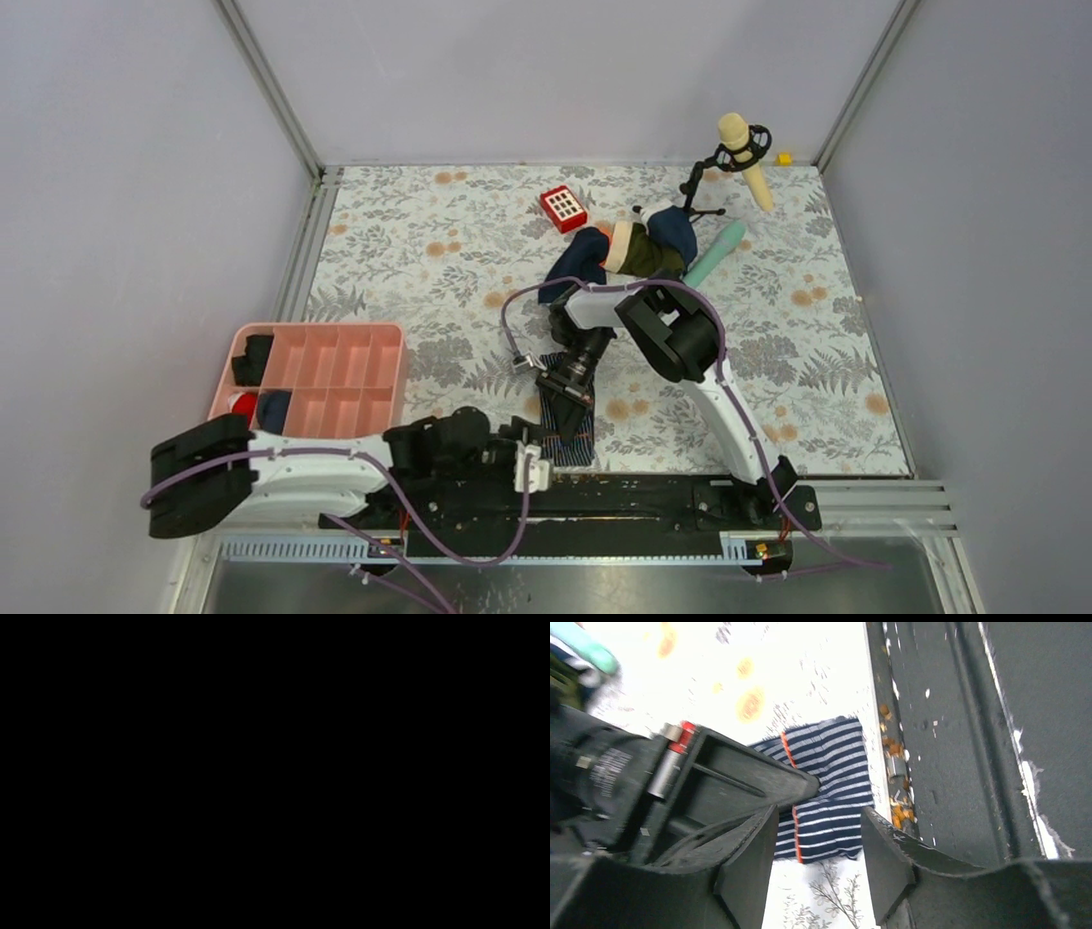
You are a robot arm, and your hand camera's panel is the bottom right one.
Q: For the surface at (820, 637) and the underwear at (832, 794), how much farther from the camera is the first, in centimetres?
A: approx. 5.5 centimetres
Q: Less than 38 centimetres between the lens and the surface at (951, 806)?
A: yes
Q: Estimate the camera's range to the surface at (845, 711). I need it in centimetres.
A: approx. 20.5 centimetres
Q: For this image, determine the depth of the surface at (904, 771). I need it in centimetres.
A: approx. 18.2 centimetres
Q: distance camera the surface at (777, 684)
I need it in centimetres.
A: approx. 23.9 centimetres
Q: I'd like the distance from the camera to the surface at (765, 817). I need it in centimetres.
A: approx. 12.2 centimetres
Q: depth from camera for the surface at (899, 772)
I need it in centimetres.
A: approx. 18.3 centimetres
Q: How far would I have to move to get from the surface at (820, 637) to the underwear at (832, 794) in a straight line, in centimetres?
A: approx. 13.9 centimetres
